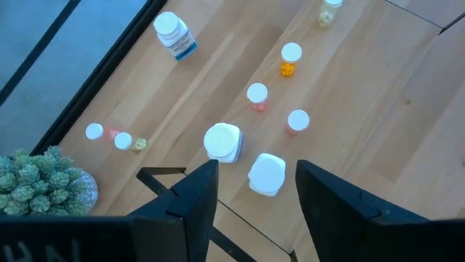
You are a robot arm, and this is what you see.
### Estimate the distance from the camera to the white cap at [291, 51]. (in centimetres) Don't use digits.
Thirty-one centimetres

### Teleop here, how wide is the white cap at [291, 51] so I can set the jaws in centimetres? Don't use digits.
Three centimetres

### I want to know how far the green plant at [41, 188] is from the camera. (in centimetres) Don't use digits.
Thirty-two centimetres

